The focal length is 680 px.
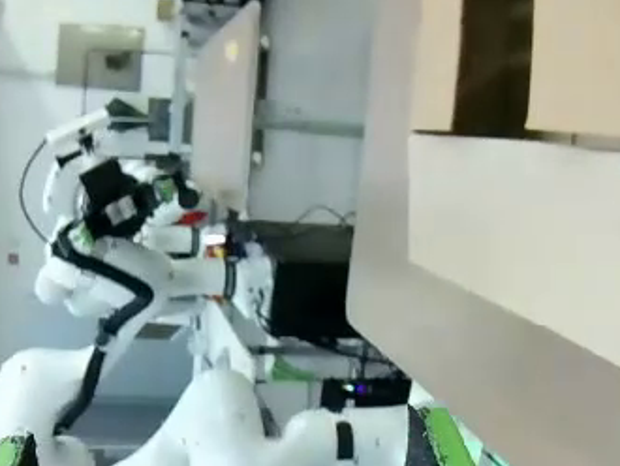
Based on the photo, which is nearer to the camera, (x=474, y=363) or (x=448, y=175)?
(x=448, y=175)

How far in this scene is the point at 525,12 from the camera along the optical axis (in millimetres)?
599

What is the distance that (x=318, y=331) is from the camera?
1943mm

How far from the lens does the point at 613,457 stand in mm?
482

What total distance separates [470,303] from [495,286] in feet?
0.748

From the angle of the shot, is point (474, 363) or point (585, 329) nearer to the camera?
point (585, 329)

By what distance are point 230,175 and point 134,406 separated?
136.66 inches

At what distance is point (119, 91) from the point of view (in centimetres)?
520.5

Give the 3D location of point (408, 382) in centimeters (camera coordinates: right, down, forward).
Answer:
(33.2, 48.3, 221.1)

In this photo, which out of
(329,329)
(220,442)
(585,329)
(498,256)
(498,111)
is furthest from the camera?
(329,329)

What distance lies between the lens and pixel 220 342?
2221mm

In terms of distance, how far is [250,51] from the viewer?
1823mm

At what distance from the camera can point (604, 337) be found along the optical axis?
1.248 ft

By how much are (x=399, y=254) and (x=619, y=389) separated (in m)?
0.443

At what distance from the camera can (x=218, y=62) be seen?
2.161 metres

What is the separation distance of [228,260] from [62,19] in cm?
387.1

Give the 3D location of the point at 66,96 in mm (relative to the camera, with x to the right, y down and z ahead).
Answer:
(-1885, -1100, 5110)

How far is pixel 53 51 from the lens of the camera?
197.86 inches

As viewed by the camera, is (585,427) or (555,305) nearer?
(555,305)

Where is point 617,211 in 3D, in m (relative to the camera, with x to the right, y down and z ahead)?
(0.179, -0.014, 0.373)

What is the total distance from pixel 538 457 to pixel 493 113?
12.04 inches

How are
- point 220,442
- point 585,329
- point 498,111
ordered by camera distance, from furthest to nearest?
1. point 220,442
2. point 498,111
3. point 585,329

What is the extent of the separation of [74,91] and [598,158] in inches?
206.85
